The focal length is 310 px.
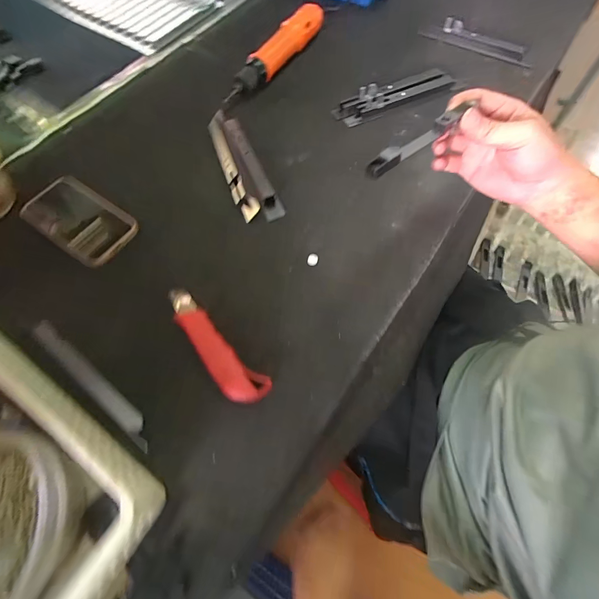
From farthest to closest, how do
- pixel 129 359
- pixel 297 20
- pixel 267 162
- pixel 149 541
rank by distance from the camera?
pixel 297 20 → pixel 267 162 → pixel 129 359 → pixel 149 541

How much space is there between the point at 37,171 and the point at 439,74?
642 millimetres

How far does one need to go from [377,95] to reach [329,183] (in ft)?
0.57

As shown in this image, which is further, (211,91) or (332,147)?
(211,91)

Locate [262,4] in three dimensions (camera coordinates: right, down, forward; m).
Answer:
(-0.077, -0.617, 0.647)

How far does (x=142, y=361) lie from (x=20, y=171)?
0.36 metres

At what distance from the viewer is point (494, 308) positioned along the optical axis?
0.48 m

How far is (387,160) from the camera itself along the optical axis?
0.924ft

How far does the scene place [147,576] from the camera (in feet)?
0.84

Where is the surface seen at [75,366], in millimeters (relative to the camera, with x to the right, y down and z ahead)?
(-235, 70, 325)

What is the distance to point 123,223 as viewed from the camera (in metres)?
0.41

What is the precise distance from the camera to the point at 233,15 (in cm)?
63.4

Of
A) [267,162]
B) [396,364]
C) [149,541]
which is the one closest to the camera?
[149,541]

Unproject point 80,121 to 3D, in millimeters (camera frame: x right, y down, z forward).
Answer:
(-355, -289, 503)

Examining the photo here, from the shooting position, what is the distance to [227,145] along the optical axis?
449 millimetres

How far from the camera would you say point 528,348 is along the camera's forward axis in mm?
336

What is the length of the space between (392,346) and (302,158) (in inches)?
12.13

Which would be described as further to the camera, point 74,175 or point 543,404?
point 74,175

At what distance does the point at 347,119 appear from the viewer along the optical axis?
49.1 centimetres

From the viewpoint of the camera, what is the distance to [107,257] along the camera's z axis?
0.39 meters

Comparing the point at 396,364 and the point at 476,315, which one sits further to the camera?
the point at 476,315

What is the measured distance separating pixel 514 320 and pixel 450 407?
19.7cm

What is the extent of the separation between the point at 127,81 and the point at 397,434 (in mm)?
710
